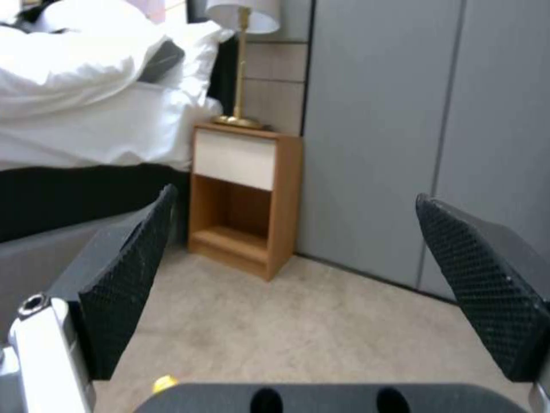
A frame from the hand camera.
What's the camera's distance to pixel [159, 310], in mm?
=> 847
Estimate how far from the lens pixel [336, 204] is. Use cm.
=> 126
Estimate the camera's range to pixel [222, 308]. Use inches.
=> 35
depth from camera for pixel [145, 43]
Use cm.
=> 92
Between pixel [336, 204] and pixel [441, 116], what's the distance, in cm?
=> 48
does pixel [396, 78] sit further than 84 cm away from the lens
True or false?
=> true
